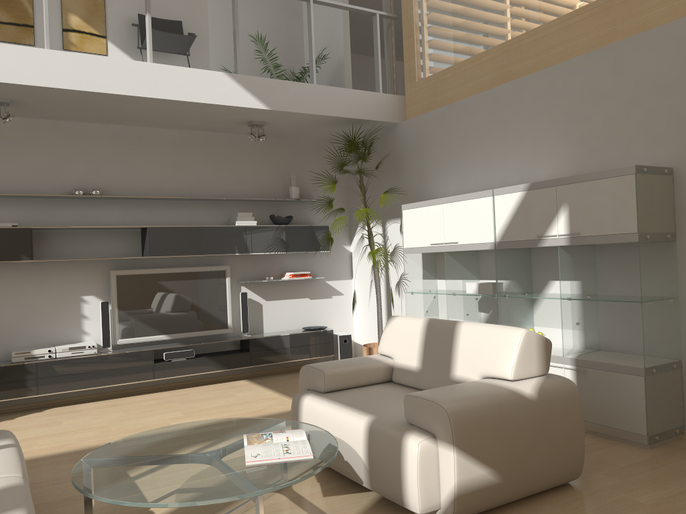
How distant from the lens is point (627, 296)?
13.5 feet

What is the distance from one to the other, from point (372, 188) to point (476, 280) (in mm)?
1987

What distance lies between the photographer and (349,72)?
7.45m

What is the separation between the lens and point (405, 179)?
20.8 ft

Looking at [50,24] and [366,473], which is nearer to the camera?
[366,473]

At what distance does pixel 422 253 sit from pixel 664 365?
255 centimetres

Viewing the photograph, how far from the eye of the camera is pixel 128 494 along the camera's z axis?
7.54 feet

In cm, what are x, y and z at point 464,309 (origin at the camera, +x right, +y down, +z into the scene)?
(109, 47, 532)

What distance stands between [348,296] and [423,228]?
6.86 feet

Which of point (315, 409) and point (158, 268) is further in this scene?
point (158, 268)

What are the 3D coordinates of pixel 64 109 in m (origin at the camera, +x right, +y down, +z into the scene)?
(-2.49, -1.32, 5.32)

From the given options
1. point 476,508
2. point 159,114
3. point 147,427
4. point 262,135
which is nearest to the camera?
point 476,508

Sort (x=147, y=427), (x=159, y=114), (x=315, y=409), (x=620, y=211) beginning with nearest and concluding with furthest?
(x=315, y=409) → (x=620, y=211) → (x=147, y=427) → (x=159, y=114)

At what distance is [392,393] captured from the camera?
11.8 feet

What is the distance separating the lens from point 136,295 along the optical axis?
5933 millimetres

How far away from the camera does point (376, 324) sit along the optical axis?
6901mm

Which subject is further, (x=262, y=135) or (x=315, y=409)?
(x=262, y=135)

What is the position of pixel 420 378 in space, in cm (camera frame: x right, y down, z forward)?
(47, 74, 362)

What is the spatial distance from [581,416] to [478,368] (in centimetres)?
57

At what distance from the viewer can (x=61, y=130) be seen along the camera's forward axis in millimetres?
5708

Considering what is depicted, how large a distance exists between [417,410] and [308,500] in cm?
79

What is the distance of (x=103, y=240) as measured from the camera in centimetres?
587

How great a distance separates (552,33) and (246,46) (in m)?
4.41
